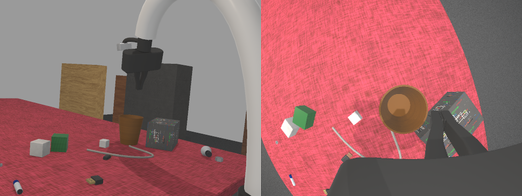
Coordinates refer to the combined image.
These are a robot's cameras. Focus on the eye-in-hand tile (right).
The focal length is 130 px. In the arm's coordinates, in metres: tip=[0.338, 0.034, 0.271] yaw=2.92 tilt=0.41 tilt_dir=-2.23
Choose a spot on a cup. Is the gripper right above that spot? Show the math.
Cup: at (403, 109)
Going straight down, the gripper lands at: (408, 103)
Error right in the image ≈ -0.011 m
Error up in the image ≈ -0.014 m
Image right, in the arm's axes = (cos(yaw), sin(yaw)) = (cos(2.92), sin(2.92)) = (-0.976, 0.220)
Image up, in the arm's axes = (-sin(yaw), cos(yaw)) = (-0.220, -0.976)
Move = error right × image right + error up × image up = -0.011 × (-0.976, 0.220) + (-0.014) × (-0.220, -0.976) = (0.014, 0.011) m
Goal = tip + move = (0.338, 0.034) + (0.014, 0.011) = (0.352, 0.045) m
Distance to move = √(0.014² + 0.011²) = 0.018 m
Lined up (within 0.02 m)? 0.018 < 0.02, so yes
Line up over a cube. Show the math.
Cube: at (355, 117)
Going straight down, the gripper lands at: (408, 103)
Error right in the image ≈ -0.123 m
Error up in the image ≈ -0.030 m
Image right, in the arm's axes = (cos(yaw), sin(yaw)) = (cos(2.92), sin(2.92)) = (-0.976, 0.220)
Image up, in the arm's axes = (-sin(yaw), cos(yaw)) = (-0.220, -0.976)
Move = error right × image right + error up × image up = -0.123 × (-0.976, 0.220) + (-0.030) × (-0.220, -0.976) = (0.127, 0.002) m
Goal = tip + move = (0.338, 0.034) + (0.127, 0.002) = (0.465, 0.036) m
Distance to move = √(0.127² + 0.002²) = 0.127 m
Lined up to begin with (within 0.02 m)? 0.127 ≥ 0.02, so no
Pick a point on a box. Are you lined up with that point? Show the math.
Box: at (460, 113)
Going straight down, the gripper lands at: (408, 103)
Error right in the image ≈ 0.093 m
Error up in the image ≈ -0.017 m
Image right, in the arm's axes = (cos(yaw), sin(yaw)) = (cos(2.92), sin(2.92)) = (-0.976, 0.220)
Image up, in the arm's axes = (-sin(yaw), cos(yaw)) = (-0.220, -0.976)
Move = error right × image right + error up × image up = 0.093 × (-0.976, 0.220) + (-0.017) × (-0.220, -0.976) = (-0.087, 0.037) m
Goal = tip + move = (0.338, 0.034) + (-0.087, 0.037) = (0.251, 0.071) m
Distance to move = √((-0.087)² + 0.037²) = 0.095 m
Lined up (within 0.02 m)? 0.095 ≥ 0.02, so no
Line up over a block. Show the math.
Block: at (304, 116)
Going straight down, the gripper lands at: (408, 103)
Error right in the image ≈ -0.251 m
Error up in the image ≈ -0.032 m
Image right, in the arm's axes = (cos(yaw), sin(yaw)) = (cos(2.92), sin(2.92)) = (-0.976, 0.220)
Image up, in the arm's axes = (-sin(yaw), cos(yaw)) = (-0.220, -0.976)
Move = error right × image right + error up × image up = -0.251 × (-0.976, 0.220) + (-0.032) × (-0.220, -0.976) = (0.252, -0.024) m
Goal = tip + move = (0.338, 0.034) + (0.252, -0.024) = (0.590, 0.010) m
Distance to move = √(0.252² + (-0.024)²) = 0.253 m
Lined up to begin with (within 0.02 m)? 0.253 ≥ 0.02, so no
